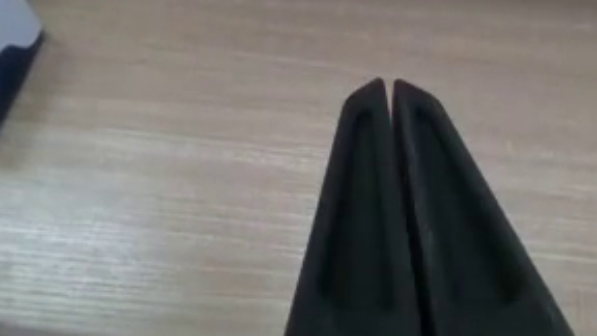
- How much depth separates point (173, 245) from point (548, 34)?
- 6.5 centimetres
- In the actual world, point (30, 202) is how far from point (57, 166)?
- 2.9 centimetres
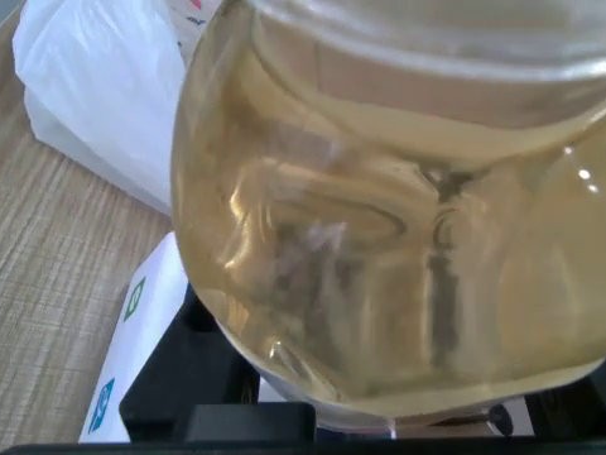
- In the actual world, point (15, 368) is how far from point (51, 52)?
- 14.6 centimetres
